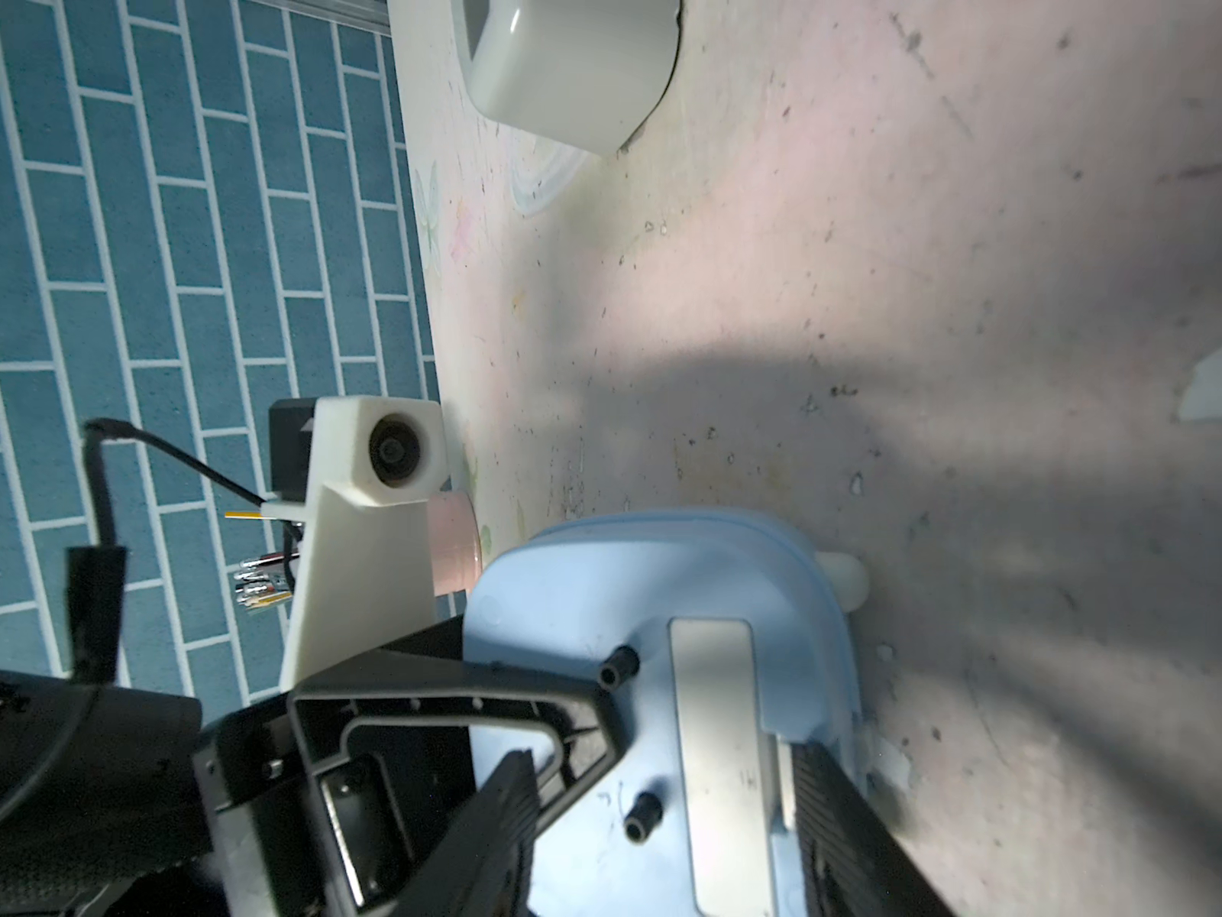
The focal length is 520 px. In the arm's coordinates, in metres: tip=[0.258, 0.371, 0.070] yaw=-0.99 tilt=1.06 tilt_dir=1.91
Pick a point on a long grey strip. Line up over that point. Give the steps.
Long grey strip: pixel (719, 754)
Spot straight below the gripper: (680, 758)
Error right in the image: about 0.005 m
Error up in the image: about 0.003 m
Image right, in the arm's axes = (cos(yaw), sin(yaw)) = (cos(-0.99), sin(-0.99)) = (0.549, -0.836)
Image up, in the arm's axes = (-sin(yaw), cos(yaw)) = (0.836, 0.549)
Move = error right * image right + error up * image up = 0.005 * (0.549, -0.836) + 0.003 * (0.836, 0.549) = (0.005, -0.003) m
Goal = tip + move = (0.258, 0.371) + (0.005, -0.003) = (0.263, 0.368) m
Distance to move = sqrt(0.005^2 + (-0.003)^2) = 0.006 m
Lined up before the move (within 0.02 m)? 0.006 < 0.02, so yes
